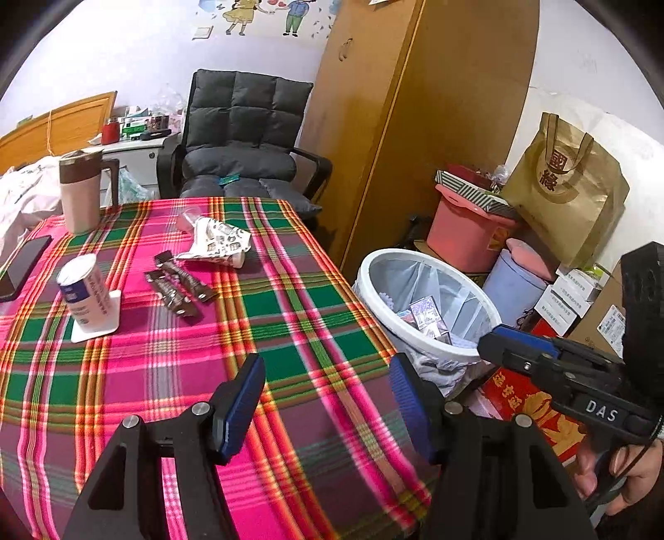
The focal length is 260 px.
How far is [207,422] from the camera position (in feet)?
0.226

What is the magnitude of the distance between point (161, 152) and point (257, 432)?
2.460 feet

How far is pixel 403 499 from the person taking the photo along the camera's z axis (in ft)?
0.429

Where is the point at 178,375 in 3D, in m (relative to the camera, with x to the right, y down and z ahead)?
(-0.120, 0.067, 0.170)

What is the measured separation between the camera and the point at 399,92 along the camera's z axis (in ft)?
1.570

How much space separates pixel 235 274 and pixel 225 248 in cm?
4.0

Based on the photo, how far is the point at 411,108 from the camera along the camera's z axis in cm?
51.4

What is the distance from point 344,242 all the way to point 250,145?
0.503 m

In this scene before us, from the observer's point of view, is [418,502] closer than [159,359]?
Yes

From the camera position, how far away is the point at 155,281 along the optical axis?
0.759 feet

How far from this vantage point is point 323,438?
0.163 metres

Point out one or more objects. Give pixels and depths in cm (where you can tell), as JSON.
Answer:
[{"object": "table", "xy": [124, 374], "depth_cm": 15.0}, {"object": "dark phone", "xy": [23, 266]}, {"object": "small white canister", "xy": [84, 297]}, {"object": "crumpled printed wrapper", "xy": [218, 245], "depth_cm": 29.8}, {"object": "white bin", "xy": [431, 353], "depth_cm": 26.3}]

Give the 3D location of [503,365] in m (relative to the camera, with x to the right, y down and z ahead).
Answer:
(0.109, 0.046, 0.128)

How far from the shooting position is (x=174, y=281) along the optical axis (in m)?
0.241

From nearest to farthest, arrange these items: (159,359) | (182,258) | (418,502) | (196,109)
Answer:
1. (418,502)
2. (159,359)
3. (182,258)
4. (196,109)

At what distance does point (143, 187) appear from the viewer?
680 mm

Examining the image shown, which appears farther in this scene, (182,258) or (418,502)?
(182,258)

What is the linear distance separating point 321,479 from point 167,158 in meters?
0.743
